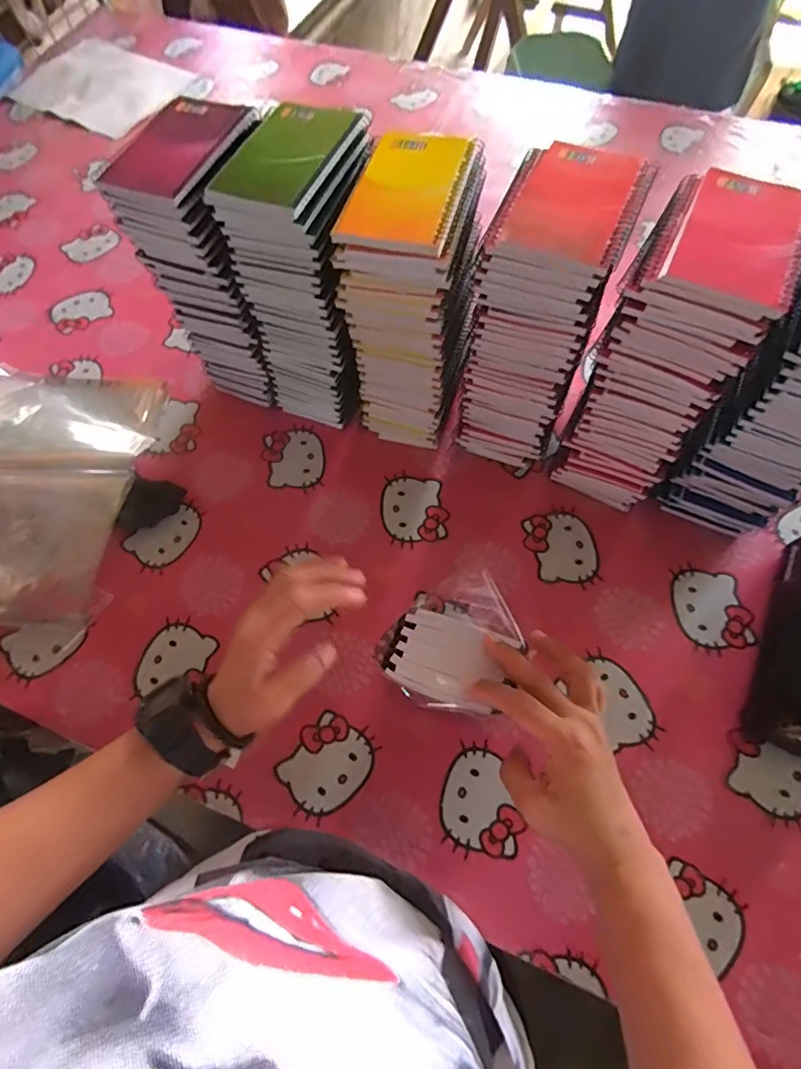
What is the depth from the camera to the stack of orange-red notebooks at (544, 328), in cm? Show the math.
Edge pixels: (595, 148), (472, 454)
Real size across the line of sight ≈ 31.9 cm
Apparent size = √((595 - 472)² + (454 - 148)²) = 330 px
Focal length ≈ 510 px
Depth = focal length · real size / apparent size = 510 · 31.9 / 330 = 49.3 cm
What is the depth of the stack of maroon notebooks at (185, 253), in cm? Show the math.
Edge pixels: (212, 101), (227, 394)
Real size across the line of sight ≈ 31.7 cm
Apparent size = √((227 - 212)² + (394 - 101)²) = 293 px
Depth = focal length · real size / apparent size = 510 · 31.7 / 293 = 55.2 cm
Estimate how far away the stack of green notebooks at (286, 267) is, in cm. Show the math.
Edge pixels: (294, 103), (280, 408)
Real size across the line of sight ≈ 31.8 cm
Apparent size = √((294 - 280)² + (408 - 103)²) = 305 px
Depth = focal length · real size / apparent size = 510 · 31.8 / 305 = 53.2 cm
